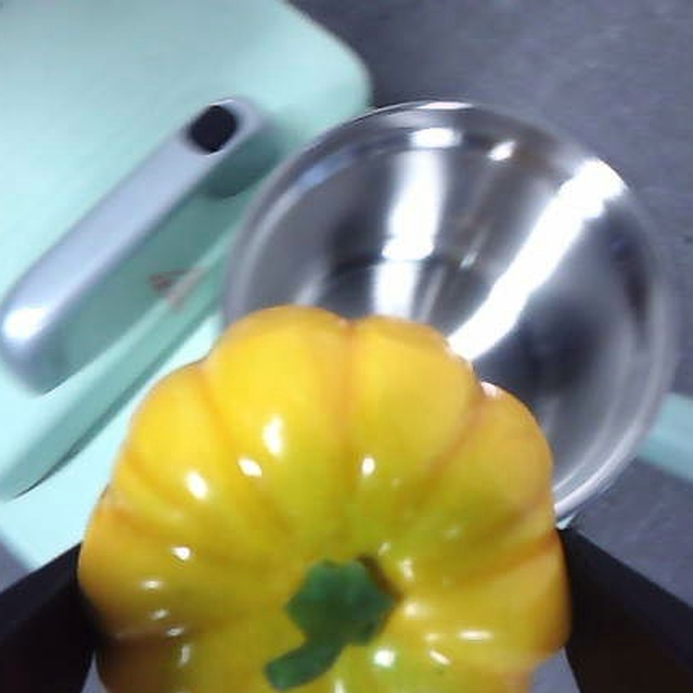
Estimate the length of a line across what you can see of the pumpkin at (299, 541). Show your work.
Actual size ≈ 7.2 cm
Edges: (84, 541), (558, 541)
Apparent size = 558 - 84 = 474 px
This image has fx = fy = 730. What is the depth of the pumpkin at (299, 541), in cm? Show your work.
Depth = focal length * actual size / apparent size = 730 * 7.2 / 474 = 11.1 cm
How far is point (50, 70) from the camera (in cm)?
32.0
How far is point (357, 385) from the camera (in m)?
0.109
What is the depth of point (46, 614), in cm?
9.8
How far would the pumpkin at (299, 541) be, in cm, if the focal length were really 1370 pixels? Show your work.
Depth = focal length * actual size / apparent size = 1370 * 7.2 / 474 = 20.8 cm
